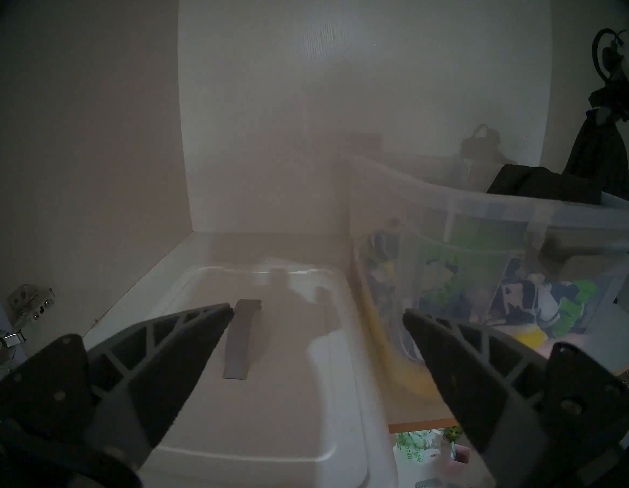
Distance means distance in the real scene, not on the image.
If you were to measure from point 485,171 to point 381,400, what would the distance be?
461mm

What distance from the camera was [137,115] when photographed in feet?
1.37

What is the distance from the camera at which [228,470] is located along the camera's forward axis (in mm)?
185

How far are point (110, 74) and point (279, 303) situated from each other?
0.44 meters

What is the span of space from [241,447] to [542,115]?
37.17 inches

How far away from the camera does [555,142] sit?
576 millimetres

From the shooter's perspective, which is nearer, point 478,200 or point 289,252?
point 478,200

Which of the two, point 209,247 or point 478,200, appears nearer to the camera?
point 478,200

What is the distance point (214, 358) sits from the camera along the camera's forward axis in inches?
11.76

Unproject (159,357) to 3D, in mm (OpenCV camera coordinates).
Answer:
(-43, 31, 68)

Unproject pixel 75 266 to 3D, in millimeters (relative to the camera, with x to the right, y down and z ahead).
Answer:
(-319, 32, 305)

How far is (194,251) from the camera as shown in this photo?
57.7 centimetres

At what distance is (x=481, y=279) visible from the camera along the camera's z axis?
17.4 centimetres

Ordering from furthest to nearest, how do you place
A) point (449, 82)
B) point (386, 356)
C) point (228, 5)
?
point (449, 82), point (228, 5), point (386, 356)

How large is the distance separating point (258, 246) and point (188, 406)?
405 millimetres

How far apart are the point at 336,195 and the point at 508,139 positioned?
484 mm

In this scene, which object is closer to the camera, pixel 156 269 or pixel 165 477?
pixel 165 477

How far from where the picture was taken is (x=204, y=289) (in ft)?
1.41

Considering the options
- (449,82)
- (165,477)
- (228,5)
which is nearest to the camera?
(165,477)

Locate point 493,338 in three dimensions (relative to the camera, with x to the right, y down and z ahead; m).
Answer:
(0.055, 0.029, 0.074)

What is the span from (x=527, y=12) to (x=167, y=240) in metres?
1.07

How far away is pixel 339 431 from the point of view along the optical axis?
0.732 feet

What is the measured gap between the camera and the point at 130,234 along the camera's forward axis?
430 mm
